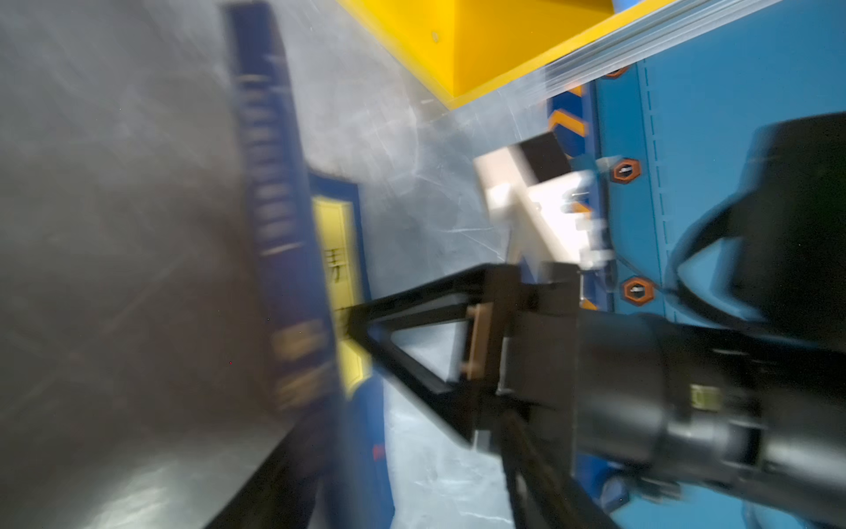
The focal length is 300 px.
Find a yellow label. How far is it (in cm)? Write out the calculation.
Position in the image: (333, 212)
Endpoints: (329, 297), (361, 292)
Span in the image = √((361 − 329)² + (297 − 292)²) = 32 px
Actual span ≈ 2.0 cm
Depth = focal length × actual span ÷ span in the image = 300 × 2.0 ÷ 32 = 18.8 cm
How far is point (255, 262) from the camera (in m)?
0.137
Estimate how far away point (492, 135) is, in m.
0.350
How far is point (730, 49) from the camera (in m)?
0.456
